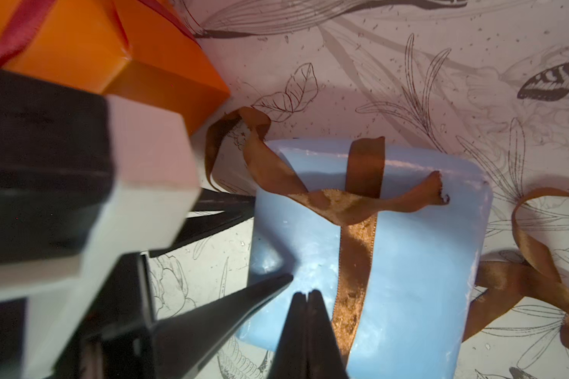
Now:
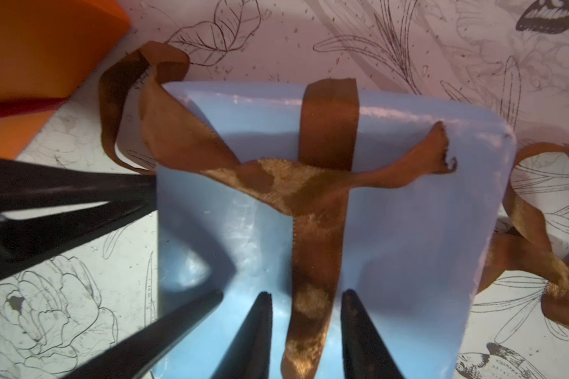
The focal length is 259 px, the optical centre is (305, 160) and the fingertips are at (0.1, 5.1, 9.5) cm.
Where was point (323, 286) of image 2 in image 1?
[359, 278]
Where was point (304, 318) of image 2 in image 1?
[345, 298]
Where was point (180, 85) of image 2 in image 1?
[275, 143]
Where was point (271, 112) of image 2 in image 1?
[329, 161]
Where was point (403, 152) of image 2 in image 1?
[412, 188]
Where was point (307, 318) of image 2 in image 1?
[347, 299]
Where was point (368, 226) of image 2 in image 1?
[390, 239]
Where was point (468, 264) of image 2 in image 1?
[461, 271]
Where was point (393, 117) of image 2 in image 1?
[407, 167]
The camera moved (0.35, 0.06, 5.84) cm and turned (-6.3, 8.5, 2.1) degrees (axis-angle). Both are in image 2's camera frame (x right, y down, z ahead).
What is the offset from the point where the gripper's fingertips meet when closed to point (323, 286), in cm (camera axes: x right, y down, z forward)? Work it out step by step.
Match in image 1: (359, 278)
Lens distortion: small
Corrected for the turn = (359, 278) rotated by (6.3, -8.5, -2.1) degrees = (322, 242)
Parallax in y = 242 - 286 = -44 px
Pixels from centre = 242 - 160 = 82 px
Depth = (focal length × move down - pixels from centre × move ahead) / parallax = (259 × 0.06 - 82 × 5.84) / (-44) = (15.54 - 478.88) / (-44) = -463.34 / (-44) = 10.5 cm
Right of the camera ≈ 0.7 cm
Down from the camera ≈ 4.8 cm
Offset = (right, down, depth) - fingertips = (0.7, 4.8, 10.5) - (0.1, 5.1, 9.5) = (0.6, -0.3, 1.0) cm
Between the fingers? maybe
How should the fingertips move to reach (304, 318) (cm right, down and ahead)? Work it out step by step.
Match in image 1: (345, 298)
Lens distortion: small
Corrected for the turn = (345, 298) rotated by (6.3, -8.5, -2.1) degrees = (309, 261)
Parallax in y = 261 - 318 = -57 px
Pixels from centre = 261 - 160 = 101 px
Depth = (focal length × move down - pixels from centre × move ahead) / parallax = (259 × 0.06 - 101 × 5.84) / (-57) = (15.54 - 589.84) / (-57) = -574.3 / (-57) = 10.1 cm
Right of the camera ≈ 0.0 cm
Down from the camera ≈ 5.8 cm
Offset = (right, down, depth) - fingertips = (0.0, 5.8, 10.1) - (0.1, 5.1, 9.5) = (-0.1, 0.7, 0.6) cm
Between the fingers? yes
